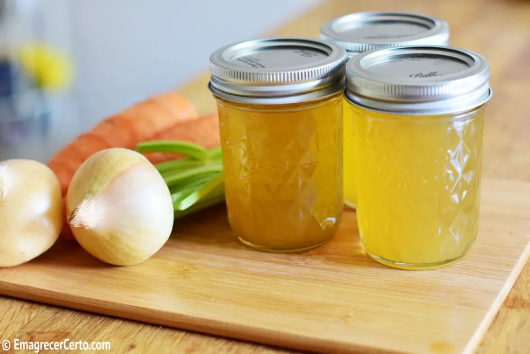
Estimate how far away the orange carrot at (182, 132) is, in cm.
73.3
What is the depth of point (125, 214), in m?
0.608
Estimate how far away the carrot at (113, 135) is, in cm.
74.7
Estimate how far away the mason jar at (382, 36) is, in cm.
68.2
